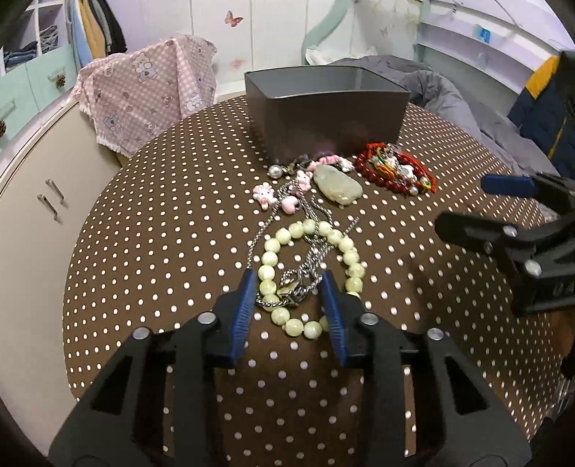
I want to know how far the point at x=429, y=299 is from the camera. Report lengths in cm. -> 11.7
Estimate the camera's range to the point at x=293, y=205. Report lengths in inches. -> 6.2
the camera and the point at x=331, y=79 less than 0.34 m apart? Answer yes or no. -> yes
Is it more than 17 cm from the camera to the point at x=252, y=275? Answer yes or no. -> no
